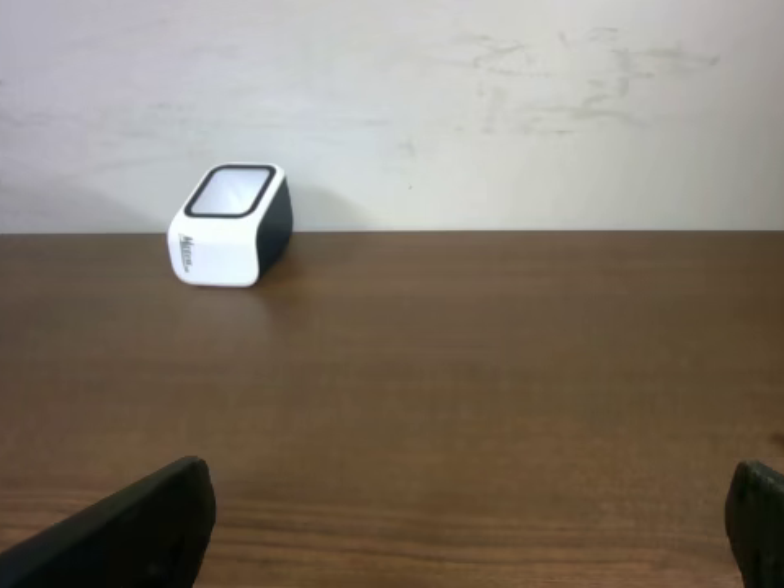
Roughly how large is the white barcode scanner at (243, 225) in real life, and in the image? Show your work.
Actual span ≈ 11.8 cm
Edges: (170, 225), (291, 225)
Span in pixels = 291 - 170 = 121 px
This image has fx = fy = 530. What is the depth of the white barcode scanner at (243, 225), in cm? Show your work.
Depth = focal length · actual span / span in pixels = 530 · 11.8 / 121 = 51.7 cm
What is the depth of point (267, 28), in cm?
54.2
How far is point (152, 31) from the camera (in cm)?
54.5
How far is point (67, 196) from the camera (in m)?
0.63
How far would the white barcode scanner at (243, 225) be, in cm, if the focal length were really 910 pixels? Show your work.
Depth = focal length · actual span / span in pixels = 910 · 11.8 / 121 = 88.7 cm
